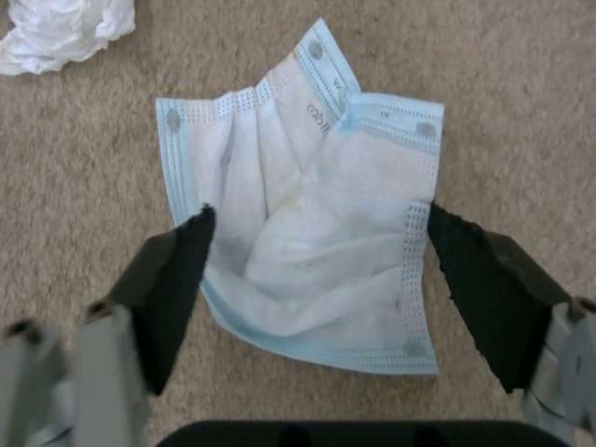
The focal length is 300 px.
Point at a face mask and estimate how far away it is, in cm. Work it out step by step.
Position in the image: (315, 169)
Edge pixels: (168, 192), (431, 198)
Size in the image = sqrt((431 - 168)**2 + (198 - 192)**2) = 263 px
Actual size ~ 11.4 cm
Depth = focal length * actual size / size in the image = 300 * 11.4 / 263 = 13.0 cm
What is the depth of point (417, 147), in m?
0.119
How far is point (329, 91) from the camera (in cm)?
13.7
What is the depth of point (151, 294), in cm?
7.9
